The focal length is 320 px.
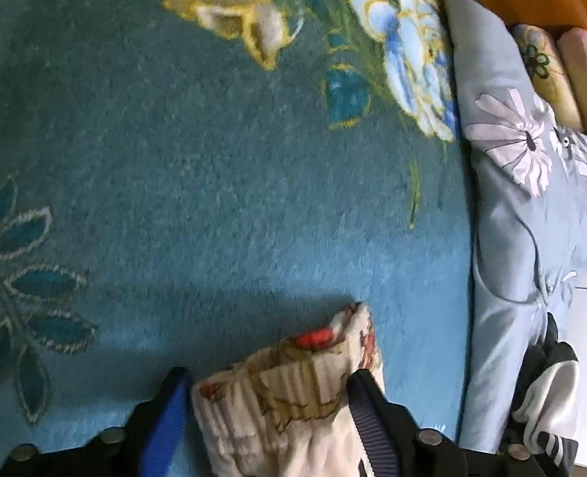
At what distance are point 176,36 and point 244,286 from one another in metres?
0.109

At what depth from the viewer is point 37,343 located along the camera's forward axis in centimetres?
7.3

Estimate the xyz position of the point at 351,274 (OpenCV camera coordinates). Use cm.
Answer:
(3.0, 1.8, 16.3)

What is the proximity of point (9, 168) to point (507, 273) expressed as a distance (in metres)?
0.345

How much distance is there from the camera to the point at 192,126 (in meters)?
0.113

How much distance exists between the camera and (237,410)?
0.096 meters

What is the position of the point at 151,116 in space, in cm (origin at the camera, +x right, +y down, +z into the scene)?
(-5.0, -4.6, 10.4)

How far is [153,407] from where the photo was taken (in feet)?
0.260

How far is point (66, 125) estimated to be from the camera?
0.085 meters

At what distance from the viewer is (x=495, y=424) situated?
24.6 centimetres

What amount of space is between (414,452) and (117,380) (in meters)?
0.093

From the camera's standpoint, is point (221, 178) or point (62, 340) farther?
point (221, 178)

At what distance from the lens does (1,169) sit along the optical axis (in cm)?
7.0

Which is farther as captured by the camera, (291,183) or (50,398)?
(291,183)

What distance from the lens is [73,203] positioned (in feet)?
0.282

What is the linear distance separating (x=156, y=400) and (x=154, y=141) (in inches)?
3.43

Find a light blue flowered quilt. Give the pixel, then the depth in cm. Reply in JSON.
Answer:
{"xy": [524, 192], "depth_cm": 25.5}
